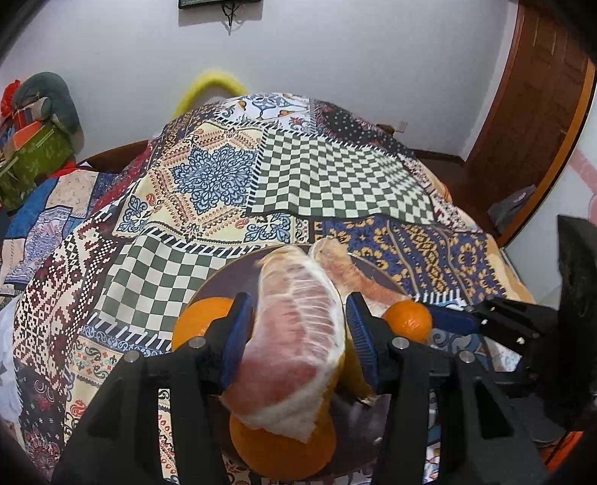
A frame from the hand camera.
camera range to the surface at (248, 85): 102.8 cm.
the surface at (237, 345) camera range: 9.1 cm.
closer to viewer the surface at (400, 349) vs the surface at (396, 424): The surface at (396, 424).
3D dist the surface at (408, 366) to the surface at (237, 345): 6.8 cm.
real distance the surface at (248, 137) to the surface at (400, 349): 36.4 cm.
